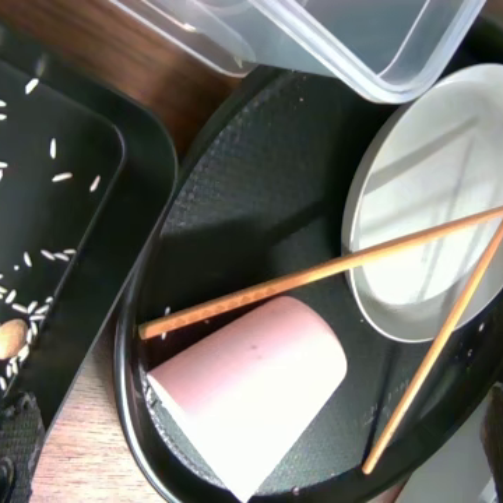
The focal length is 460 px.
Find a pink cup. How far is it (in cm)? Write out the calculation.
Pixel: (243, 389)
Opposite edges: (192, 441), (333, 335)
Apparent span = √((333 − 192)² + (441 − 335)²) = 176 px
Real span ≈ 8.4 cm
Distance from the camera = focal length × real span ÷ apparent span = 460 × 8.4 ÷ 176 = 22.0 cm
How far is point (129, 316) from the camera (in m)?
0.207
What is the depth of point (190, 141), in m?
0.214
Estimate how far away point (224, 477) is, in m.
0.204
